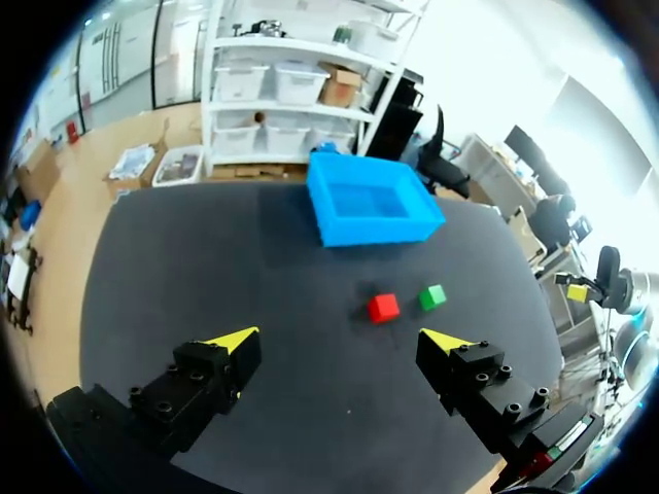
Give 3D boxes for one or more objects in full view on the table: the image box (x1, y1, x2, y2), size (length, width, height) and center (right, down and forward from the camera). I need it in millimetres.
red cube: [368, 294, 400, 323], [36, 32, 27], [74, 88, 290] mm
green cube: [419, 285, 447, 311], [33, 32, 28], [168, 85, 323] mm

